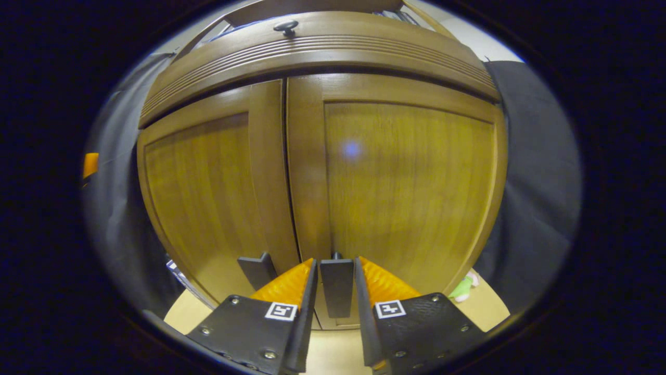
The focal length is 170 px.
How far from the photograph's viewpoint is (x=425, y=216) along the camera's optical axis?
15.5 cm

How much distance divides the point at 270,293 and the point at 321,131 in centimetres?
13.7

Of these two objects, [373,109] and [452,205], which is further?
[452,205]

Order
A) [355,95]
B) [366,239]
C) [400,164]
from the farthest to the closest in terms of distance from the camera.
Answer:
[366,239] > [400,164] > [355,95]

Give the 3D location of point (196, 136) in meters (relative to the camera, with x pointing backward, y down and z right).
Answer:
(-0.118, -0.064, -0.139)

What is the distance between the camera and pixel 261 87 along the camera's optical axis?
0.107 m

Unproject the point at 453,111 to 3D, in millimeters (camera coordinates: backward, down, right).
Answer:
(-115, -90, 118)

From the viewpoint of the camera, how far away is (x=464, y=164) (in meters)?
0.135

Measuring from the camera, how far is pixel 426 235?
16.4 cm

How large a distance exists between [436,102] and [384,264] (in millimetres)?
206

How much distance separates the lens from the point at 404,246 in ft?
0.551

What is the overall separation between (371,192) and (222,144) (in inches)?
5.72

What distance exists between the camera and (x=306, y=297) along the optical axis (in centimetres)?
8.2

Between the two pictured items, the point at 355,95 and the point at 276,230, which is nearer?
the point at 355,95

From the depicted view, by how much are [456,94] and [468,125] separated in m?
0.040

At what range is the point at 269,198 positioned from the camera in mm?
141

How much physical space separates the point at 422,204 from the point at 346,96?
0.132 meters

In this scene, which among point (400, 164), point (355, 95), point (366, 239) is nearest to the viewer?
point (355, 95)

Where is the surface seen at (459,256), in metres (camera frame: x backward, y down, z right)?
(-0.186, 0.113, 0.193)

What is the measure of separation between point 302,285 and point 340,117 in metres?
0.144

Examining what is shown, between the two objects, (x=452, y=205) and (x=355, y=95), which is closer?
(x=355, y=95)

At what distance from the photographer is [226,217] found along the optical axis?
0.151 m

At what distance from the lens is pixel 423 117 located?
0.393ft
